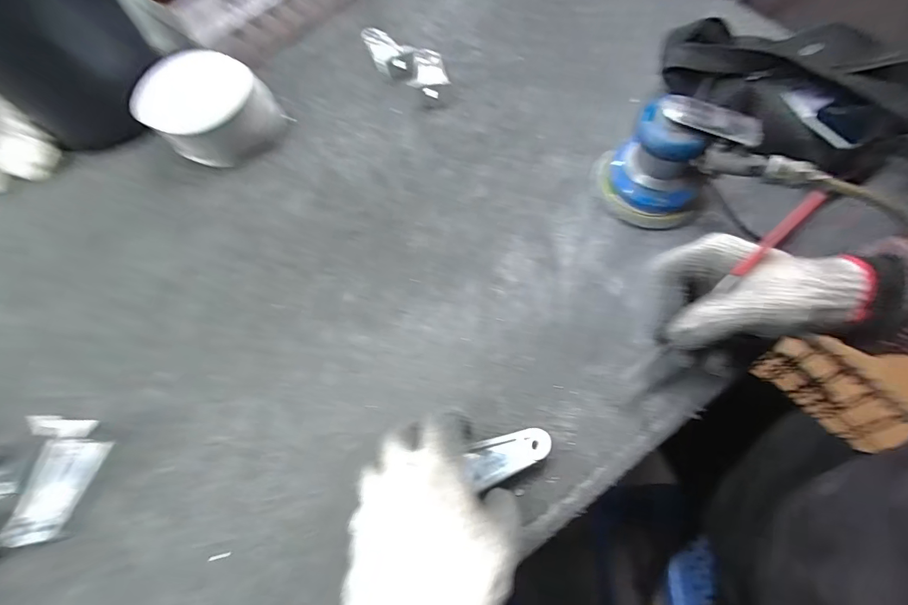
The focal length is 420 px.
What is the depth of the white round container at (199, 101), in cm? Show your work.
Edges: (154, 64), (262, 151)
Actual span ≈ 15.9 cm
Span in the image = √((262 - 154)² + (151 - 64)²) = 139 px
Distance from the camera = focal length · actual span / span in the image = 420 · 15.9 / 139 = 48.0 cm
